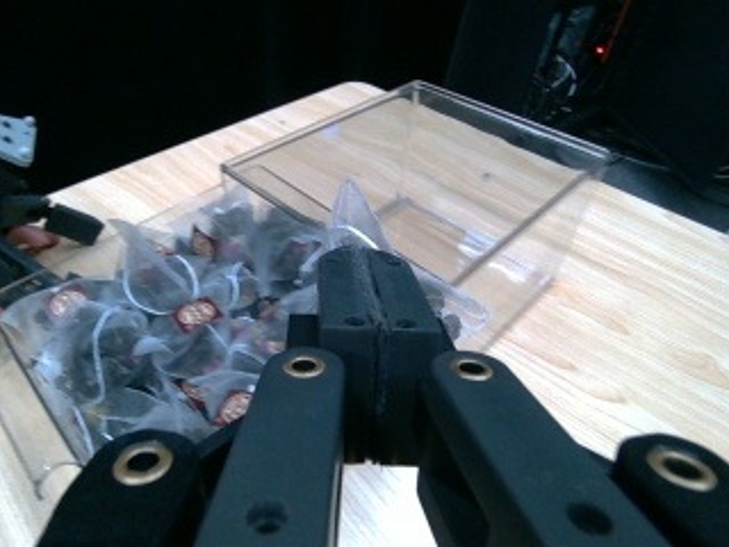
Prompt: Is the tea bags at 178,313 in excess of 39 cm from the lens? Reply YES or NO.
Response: NO.

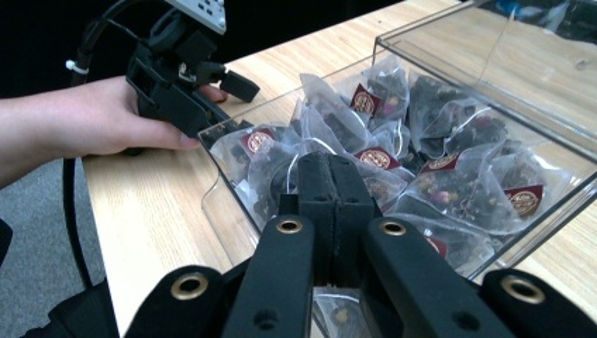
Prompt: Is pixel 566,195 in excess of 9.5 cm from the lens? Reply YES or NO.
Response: YES.

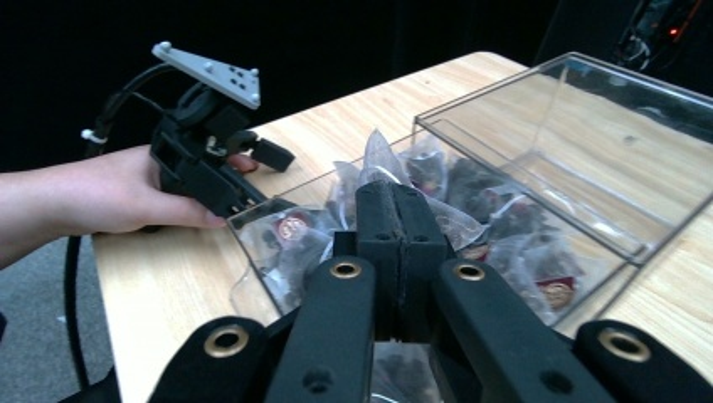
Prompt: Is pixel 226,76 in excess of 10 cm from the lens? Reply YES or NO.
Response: YES.

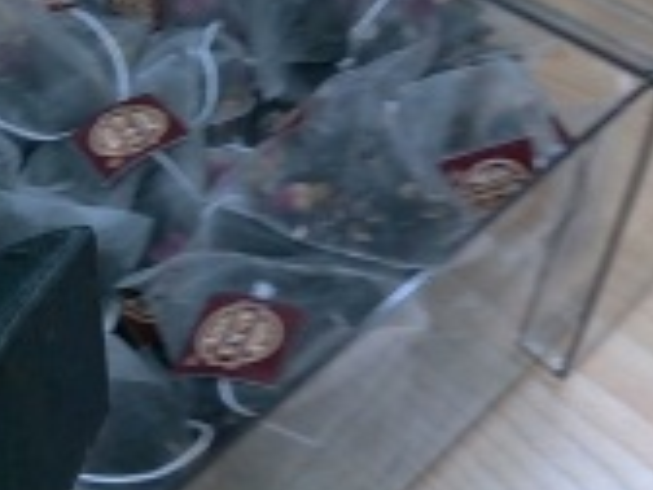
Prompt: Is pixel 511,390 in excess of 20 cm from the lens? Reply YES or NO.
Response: YES.

